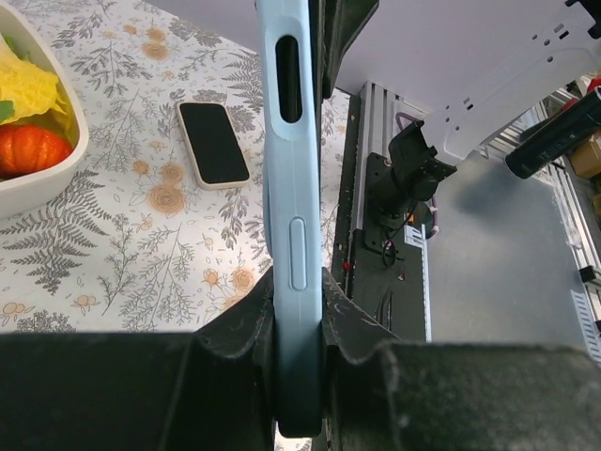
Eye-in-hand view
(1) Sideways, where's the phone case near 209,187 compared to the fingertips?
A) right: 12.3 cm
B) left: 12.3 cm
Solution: B
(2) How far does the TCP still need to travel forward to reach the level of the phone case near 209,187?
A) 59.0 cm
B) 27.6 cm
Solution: B
